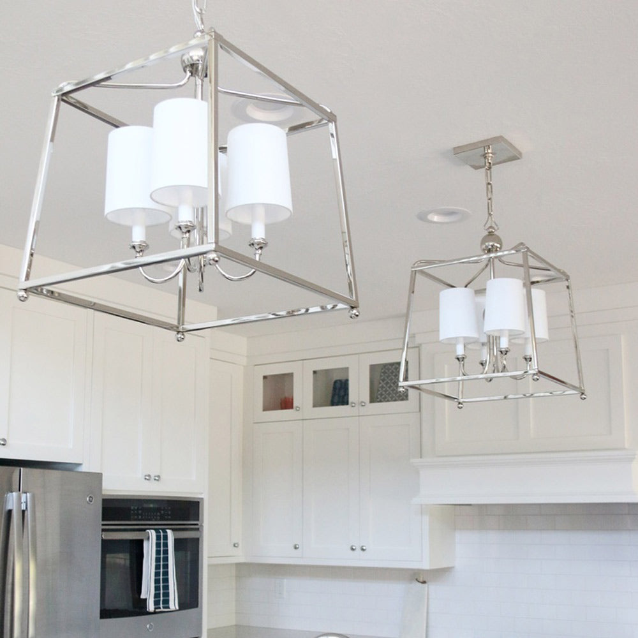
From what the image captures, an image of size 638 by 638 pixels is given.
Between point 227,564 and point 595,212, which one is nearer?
point 595,212

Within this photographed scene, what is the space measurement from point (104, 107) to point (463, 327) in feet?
3.60

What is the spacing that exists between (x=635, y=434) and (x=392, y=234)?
57.3 inches

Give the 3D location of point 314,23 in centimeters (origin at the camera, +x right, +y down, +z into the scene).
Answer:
(-1, -63, 192)

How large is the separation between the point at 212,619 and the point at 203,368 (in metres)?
1.72

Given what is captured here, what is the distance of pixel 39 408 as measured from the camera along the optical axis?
3488mm

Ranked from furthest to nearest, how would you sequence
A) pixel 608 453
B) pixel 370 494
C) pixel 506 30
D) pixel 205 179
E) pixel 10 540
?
pixel 370 494, pixel 608 453, pixel 10 540, pixel 506 30, pixel 205 179

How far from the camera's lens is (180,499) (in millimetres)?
4062

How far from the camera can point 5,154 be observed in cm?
260

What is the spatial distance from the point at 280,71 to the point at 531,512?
3.03 m

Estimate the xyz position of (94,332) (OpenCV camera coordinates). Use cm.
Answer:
(-95, 6, 381)

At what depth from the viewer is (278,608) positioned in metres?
5.21

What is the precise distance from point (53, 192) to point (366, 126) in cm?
112

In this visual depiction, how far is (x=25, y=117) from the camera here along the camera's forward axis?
236 cm

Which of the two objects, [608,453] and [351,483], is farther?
[351,483]

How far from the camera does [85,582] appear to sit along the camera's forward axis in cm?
335

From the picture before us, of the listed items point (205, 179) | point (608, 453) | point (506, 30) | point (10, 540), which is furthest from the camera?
point (608, 453)

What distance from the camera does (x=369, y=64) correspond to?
2.10 m

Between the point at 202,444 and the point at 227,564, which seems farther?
the point at 227,564

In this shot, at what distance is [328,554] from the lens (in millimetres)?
4773

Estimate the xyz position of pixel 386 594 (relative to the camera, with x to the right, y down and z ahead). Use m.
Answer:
(0.37, 1.50, 4.87)

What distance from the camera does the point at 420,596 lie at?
4668 mm

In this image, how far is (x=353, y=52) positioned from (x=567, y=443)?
2.56 m
